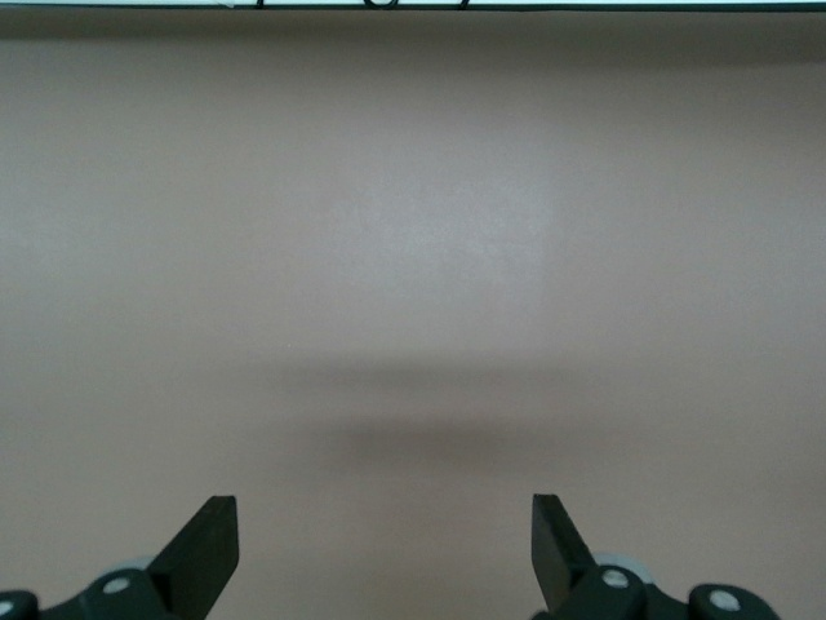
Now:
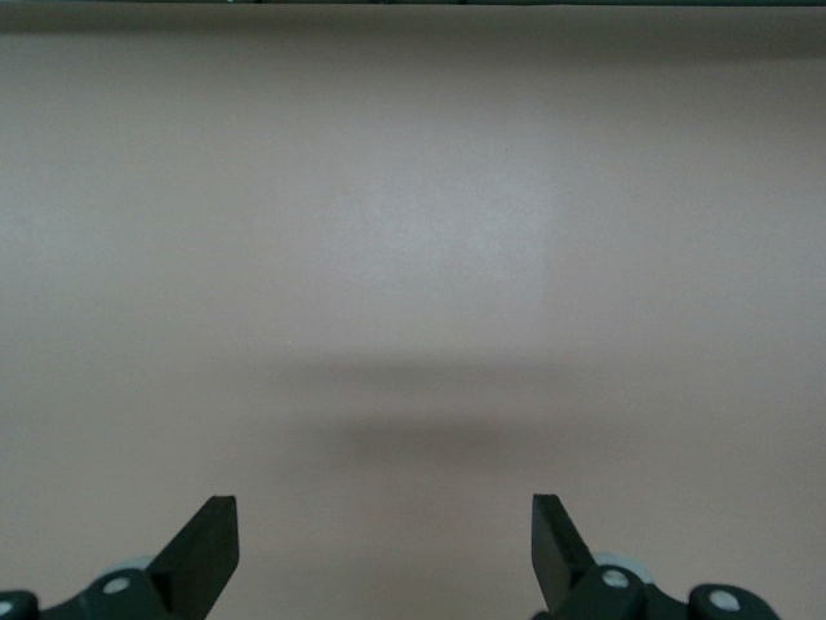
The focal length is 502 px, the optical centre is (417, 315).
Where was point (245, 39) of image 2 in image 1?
[246, 45]
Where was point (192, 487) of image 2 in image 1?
[194, 489]
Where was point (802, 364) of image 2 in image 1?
[799, 366]
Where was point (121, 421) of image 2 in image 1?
[123, 424]
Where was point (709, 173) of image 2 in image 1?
[706, 176]
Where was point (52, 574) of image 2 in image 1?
[54, 576]
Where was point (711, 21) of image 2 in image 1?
[707, 26]
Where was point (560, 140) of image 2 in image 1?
[558, 143]
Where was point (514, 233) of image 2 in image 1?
[513, 236]
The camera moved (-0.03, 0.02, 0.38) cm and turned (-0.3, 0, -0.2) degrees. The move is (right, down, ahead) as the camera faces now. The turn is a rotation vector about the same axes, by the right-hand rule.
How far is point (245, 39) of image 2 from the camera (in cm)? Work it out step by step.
In image 1: (246, 45)
Lens distortion: small
Without the rotation = (246, 45) rotated by (0.3, 0, 0.2) degrees = (246, 41)
Parallax in y = 41 - 39 = 2 px, too small to triangulate
Depth by eye ≈ 53.4 cm
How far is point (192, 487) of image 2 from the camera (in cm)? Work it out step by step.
In image 1: (194, 489)
Lens distortion: small
Without the rotation = (194, 489) rotated by (0.3, 0, 0.2) degrees = (194, 485)
Parallax in x = 194 - 192 = 2 px, too small to triangulate
Depth by eye ≈ 56.3 cm
